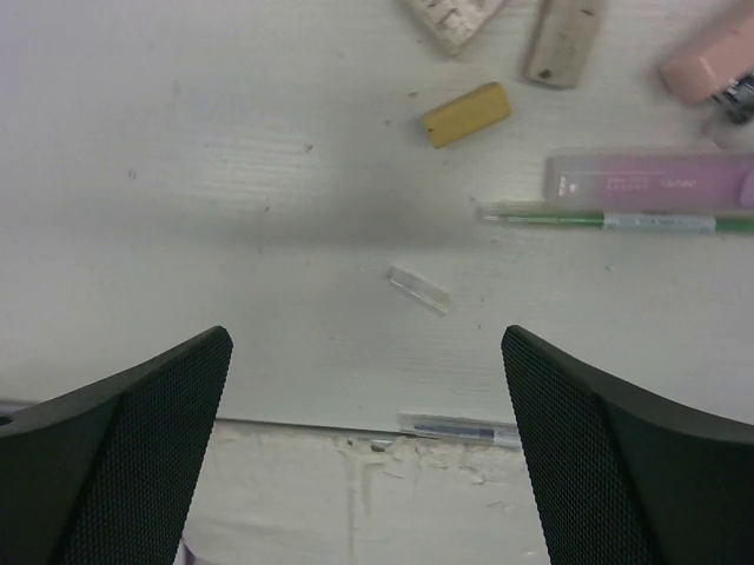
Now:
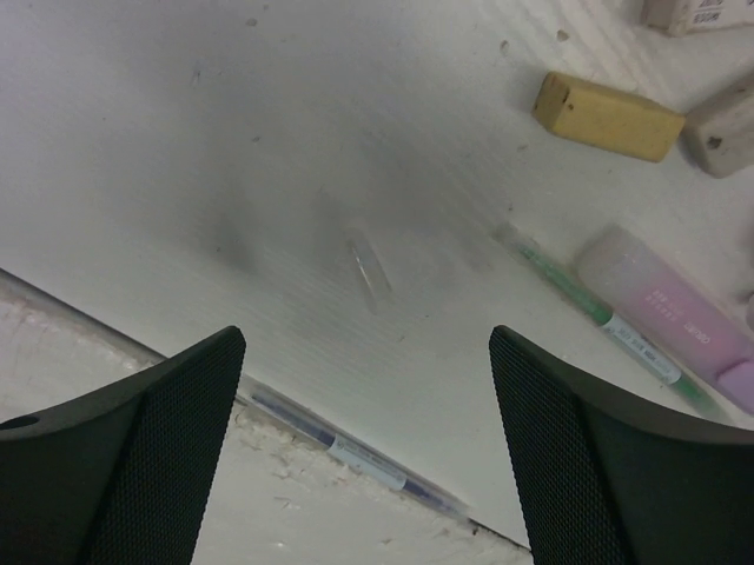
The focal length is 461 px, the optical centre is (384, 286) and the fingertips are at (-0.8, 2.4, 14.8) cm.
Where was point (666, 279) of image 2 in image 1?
[615, 165]
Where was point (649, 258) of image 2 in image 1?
[590, 161]
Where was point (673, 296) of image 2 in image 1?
[629, 172]
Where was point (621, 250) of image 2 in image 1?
[559, 172]
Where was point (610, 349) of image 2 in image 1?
[635, 237]
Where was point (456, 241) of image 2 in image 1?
[458, 241]
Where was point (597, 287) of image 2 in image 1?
[569, 205]
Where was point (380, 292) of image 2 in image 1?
[443, 301]
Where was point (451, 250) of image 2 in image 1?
[460, 247]
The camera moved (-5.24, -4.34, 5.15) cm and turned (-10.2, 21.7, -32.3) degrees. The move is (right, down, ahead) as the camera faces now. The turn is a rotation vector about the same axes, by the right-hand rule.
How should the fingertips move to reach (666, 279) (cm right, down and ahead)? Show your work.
In image 1: (615, 165)
Lens distortion: small
With the camera's turn undone = (615, 165) rotated by (10.2, -21.7, 32.3) degrees = (482, 185)
Parallax in x = 482 − 666 = -184 px
Pixels from centre = 482 − 384 = 98 px
Depth = (focal length × move right − pixels from centre × move ahead) / parallax = (461 × (-5.24) − 98 × 5.15) / (-184) = (-2415.64 − 504.7) / (-184) = -2920.34 / (-184) = 15.9 cm
Right of the camera = (x − centre x) × depth / focal length = (666 − 384) × 15.9 / 461 = 9.7 cm
Down from the camera = (y − centre y) × depth / focal length = (279 − 286) × 15.9 / 461 = -0.2 cm
From the fingertips = (right, down, depth) − fingertips = (9.7, -0.2, 15.9) − (-0.8, 2.4, 14.8) = (10.5, -2.6, 1.1) cm
Between the fingers? no
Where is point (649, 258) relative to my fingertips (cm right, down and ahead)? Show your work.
In image 1: (590, 161)
Lens distortion: small
With the camera's turn undone = (590, 161) rotated by (10.2, -21.7, 32.3) degrees = (468, 168)
Parallax in x = 468 − 649 = -181 px
Pixels from centre = 468 − 384 = 84 px
Depth = (focal length × move right − pixels from centre × move ahead) / parallax = (461 × (-5.24) − 84 × 5.15) / (-181) = (-2415.64 − 432.6) / (-181) = -2848.24 / (-181) = 15.7 cm
Right of the camera = (x − centre x) × depth / focal length = (649 − 384) × 15.7 / 461 = 9.0 cm
Down from the camera = (y − centre y) × depth / focal length = (258 − 286) × 15.7 / 461 = -1.0 cm
From the fingertips = (right, down, depth) − fingertips = (9.0, -1.0, 15.7) − (-0.8, 2.4, 14.8) = (9.8, -3.4, 0.9) cm
Between the fingers? no
